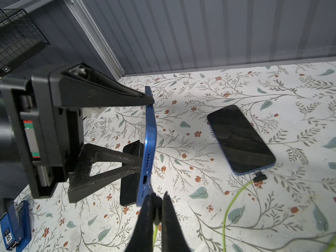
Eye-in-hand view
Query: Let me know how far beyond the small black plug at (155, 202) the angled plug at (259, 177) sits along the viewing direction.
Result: About 15.7cm.
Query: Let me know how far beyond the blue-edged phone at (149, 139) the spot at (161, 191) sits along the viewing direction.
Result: About 19.0cm.
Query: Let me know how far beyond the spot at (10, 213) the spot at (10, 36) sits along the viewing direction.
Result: About 6.2cm.
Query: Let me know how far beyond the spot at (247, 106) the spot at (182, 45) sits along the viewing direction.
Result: About 15.6cm.
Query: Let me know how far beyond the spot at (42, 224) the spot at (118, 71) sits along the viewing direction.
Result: About 40.5cm.
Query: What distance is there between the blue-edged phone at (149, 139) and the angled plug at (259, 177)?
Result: About 22.8cm.
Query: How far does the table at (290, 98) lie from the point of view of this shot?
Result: About 31.4cm.
